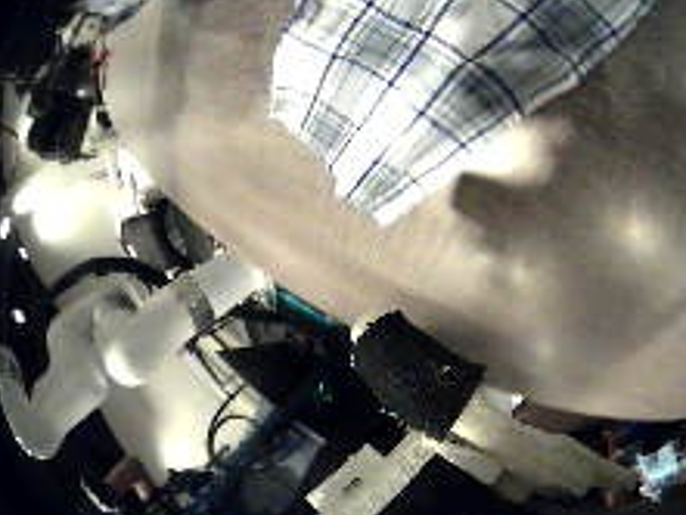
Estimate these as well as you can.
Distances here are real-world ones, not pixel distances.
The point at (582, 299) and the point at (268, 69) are 271 mm apart.
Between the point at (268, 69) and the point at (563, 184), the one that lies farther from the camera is the point at (268, 69).
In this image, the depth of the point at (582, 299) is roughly 97 mm.
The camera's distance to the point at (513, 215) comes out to 103 mm.
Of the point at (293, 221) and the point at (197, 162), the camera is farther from the point at (197, 162).
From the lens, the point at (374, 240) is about 164 mm away.
